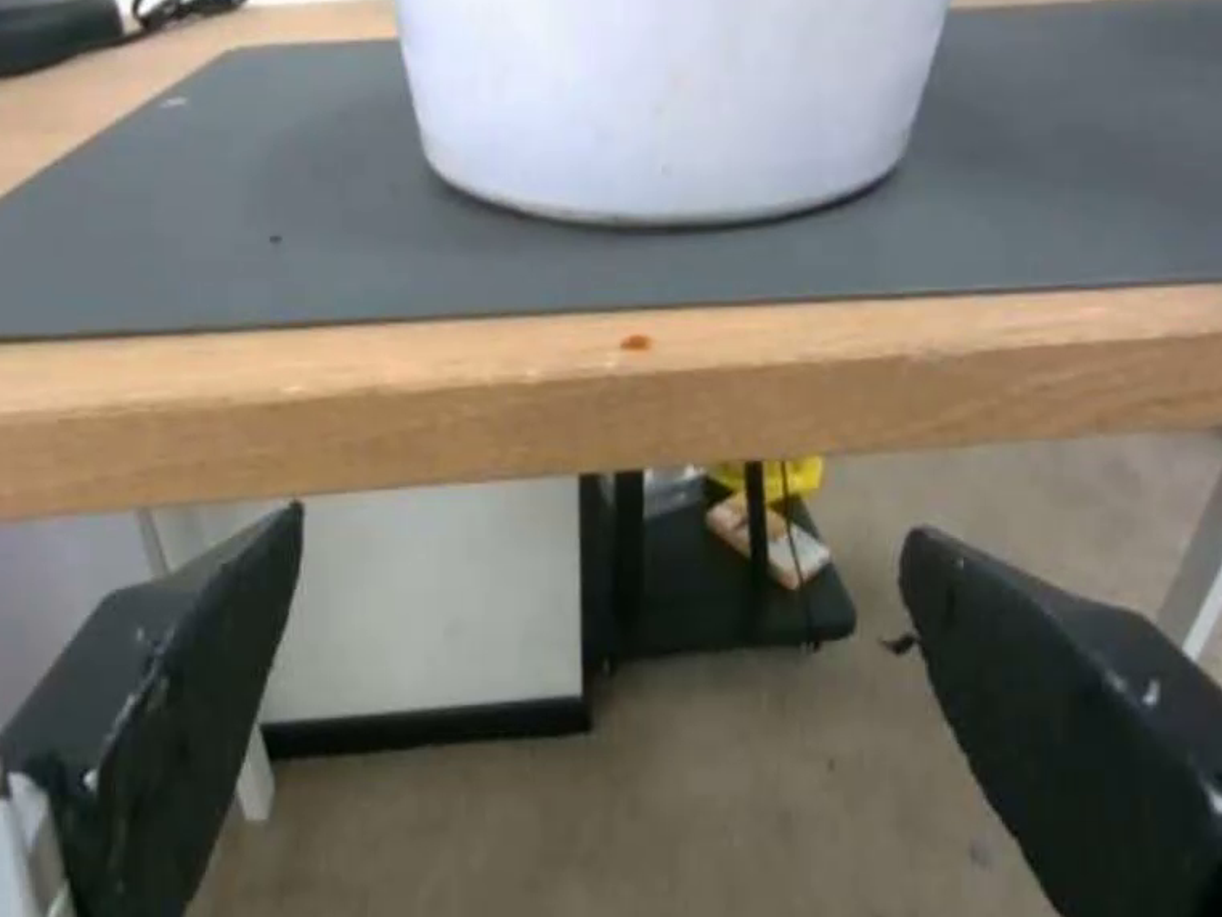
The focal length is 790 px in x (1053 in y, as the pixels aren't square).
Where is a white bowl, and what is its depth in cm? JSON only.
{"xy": [638, 98], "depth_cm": 22.7}
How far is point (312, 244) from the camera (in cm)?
25.8
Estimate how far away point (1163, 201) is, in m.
0.253
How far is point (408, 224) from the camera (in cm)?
26.9
